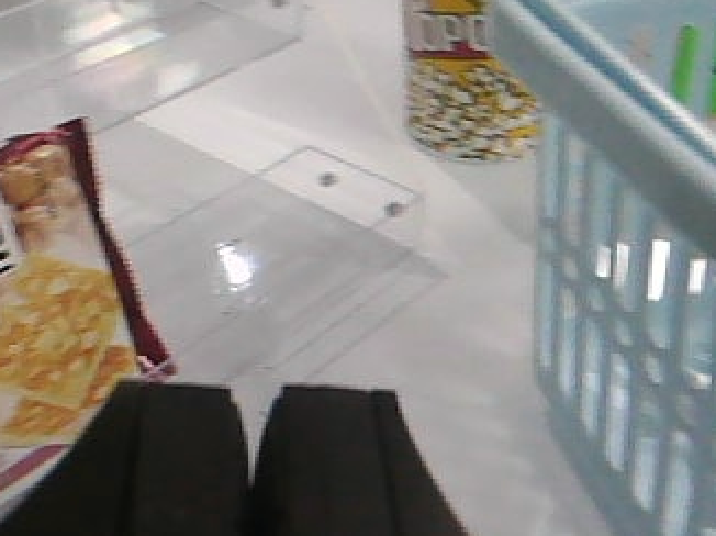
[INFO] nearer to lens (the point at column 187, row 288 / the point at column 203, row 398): point at column 203, row 398
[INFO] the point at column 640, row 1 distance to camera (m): 0.414
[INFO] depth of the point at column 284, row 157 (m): 0.641
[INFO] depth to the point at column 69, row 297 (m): 0.406
